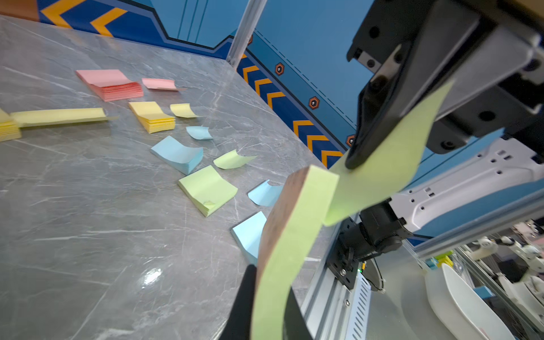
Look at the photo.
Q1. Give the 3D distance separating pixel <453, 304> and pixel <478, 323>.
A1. 14.4 cm

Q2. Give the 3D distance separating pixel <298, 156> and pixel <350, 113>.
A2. 24.9 cm

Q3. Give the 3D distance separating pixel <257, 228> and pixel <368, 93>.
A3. 27.9 cm

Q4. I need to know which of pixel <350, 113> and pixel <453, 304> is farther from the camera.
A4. pixel <350, 113>

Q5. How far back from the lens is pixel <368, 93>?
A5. 13.0 cm

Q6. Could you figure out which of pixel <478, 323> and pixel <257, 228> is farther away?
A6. pixel <478, 323>

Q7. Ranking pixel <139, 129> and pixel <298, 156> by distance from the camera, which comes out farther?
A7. pixel <298, 156>

